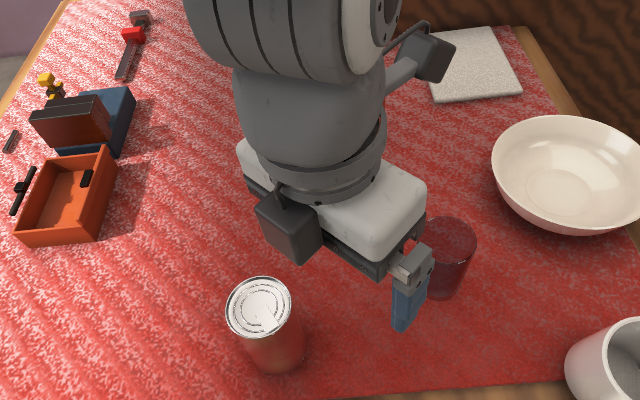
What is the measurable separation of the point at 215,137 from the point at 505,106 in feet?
1.528

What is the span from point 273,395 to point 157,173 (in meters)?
0.391

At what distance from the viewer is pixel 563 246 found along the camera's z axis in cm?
54.1

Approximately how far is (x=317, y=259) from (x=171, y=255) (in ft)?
0.649

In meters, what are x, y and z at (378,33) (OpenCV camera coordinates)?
(0.020, -0.058, 0.156)

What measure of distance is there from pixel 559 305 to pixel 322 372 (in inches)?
10.77

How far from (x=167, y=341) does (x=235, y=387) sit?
0.339 feet

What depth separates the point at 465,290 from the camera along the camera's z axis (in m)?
0.520

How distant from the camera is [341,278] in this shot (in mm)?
547

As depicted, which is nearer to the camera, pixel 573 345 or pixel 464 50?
pixel 573 345

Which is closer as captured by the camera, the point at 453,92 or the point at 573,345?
the point at 573,345

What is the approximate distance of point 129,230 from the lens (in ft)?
2.069

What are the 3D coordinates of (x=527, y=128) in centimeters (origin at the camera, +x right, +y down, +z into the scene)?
(28.1, -9.7, 60.4)

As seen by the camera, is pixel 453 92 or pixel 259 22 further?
pixel 453 92

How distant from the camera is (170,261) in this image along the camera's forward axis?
0.591 meters

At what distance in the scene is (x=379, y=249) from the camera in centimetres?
22.6

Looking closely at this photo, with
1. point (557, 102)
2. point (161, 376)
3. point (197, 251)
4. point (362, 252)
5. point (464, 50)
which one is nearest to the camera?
point (362, 252)

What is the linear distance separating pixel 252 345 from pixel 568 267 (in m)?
0.375

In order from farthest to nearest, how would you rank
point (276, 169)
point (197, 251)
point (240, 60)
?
point (197, 251), point (276, 169), point (240, 60)

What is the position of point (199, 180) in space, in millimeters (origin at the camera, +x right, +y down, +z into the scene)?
(-183, -30, 675)

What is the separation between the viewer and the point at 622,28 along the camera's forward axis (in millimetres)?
849

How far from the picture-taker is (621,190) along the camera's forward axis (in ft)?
1.833

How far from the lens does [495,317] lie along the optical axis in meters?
0.497
